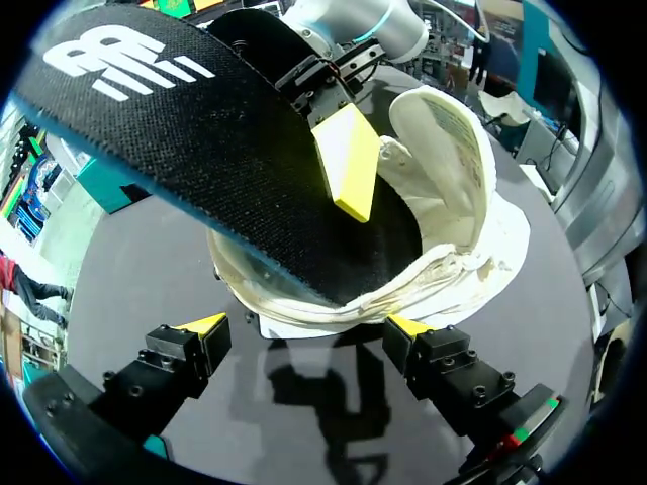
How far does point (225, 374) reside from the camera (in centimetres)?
15.8

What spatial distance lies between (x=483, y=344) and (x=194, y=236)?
1.159ft

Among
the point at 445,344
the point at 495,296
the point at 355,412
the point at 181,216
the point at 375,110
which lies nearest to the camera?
the point at 445,344

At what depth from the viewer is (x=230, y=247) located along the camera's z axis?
0.10 meters

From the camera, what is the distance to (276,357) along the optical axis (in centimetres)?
16.5

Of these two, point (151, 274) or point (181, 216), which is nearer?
point (151, 274)

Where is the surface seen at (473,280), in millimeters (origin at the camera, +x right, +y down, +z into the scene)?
(112, 28, 121)

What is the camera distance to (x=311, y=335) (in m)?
0.17

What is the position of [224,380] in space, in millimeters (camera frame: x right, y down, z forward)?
(-85, 129, 155)

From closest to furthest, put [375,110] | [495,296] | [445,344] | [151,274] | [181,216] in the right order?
[445,344] < [495,296] < [151,274] < [181,216] < [375,110]

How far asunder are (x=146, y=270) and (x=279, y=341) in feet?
0.73

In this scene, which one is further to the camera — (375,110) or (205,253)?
(375,110)

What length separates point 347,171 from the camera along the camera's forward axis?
0.07 metres

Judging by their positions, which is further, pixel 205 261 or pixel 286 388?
pixel 205 261

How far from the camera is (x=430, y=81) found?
6.051 feet

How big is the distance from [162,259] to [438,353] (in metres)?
0.31

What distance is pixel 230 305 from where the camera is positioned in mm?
196

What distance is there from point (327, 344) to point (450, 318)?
108mm

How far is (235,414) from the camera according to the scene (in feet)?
0.45

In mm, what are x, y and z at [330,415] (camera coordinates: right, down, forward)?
(11, 143, 133)

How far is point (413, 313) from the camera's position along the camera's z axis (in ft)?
0.41

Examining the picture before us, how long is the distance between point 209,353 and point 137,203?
1.394ft

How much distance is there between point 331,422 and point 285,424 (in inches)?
1.52
